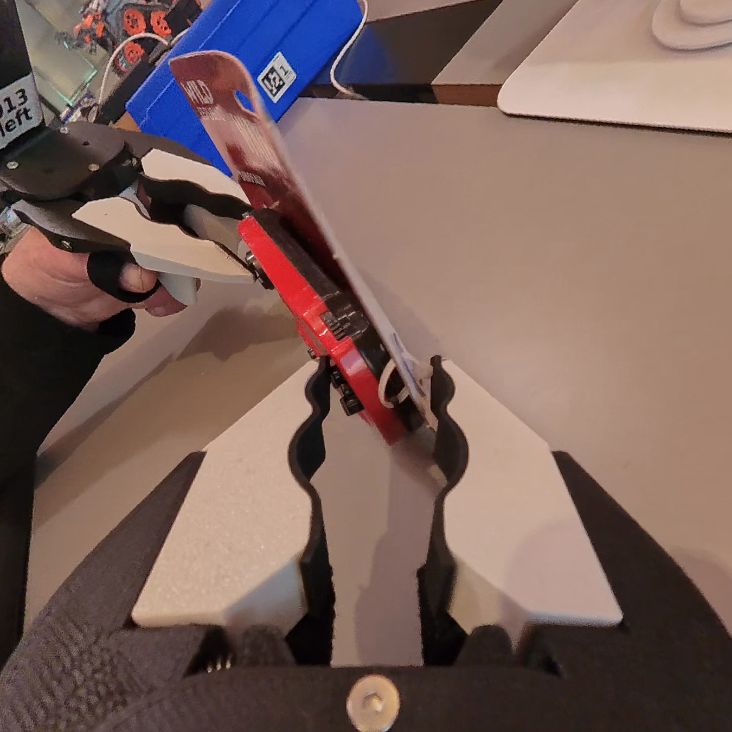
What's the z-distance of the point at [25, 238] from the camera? Looks like 12 in.
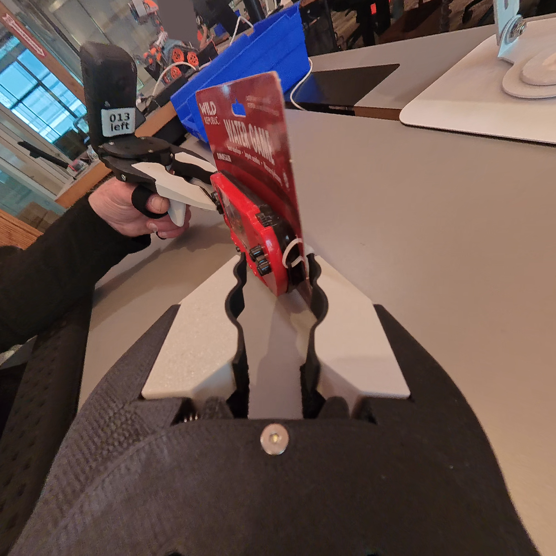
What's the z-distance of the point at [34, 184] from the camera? Looks like 133 in.
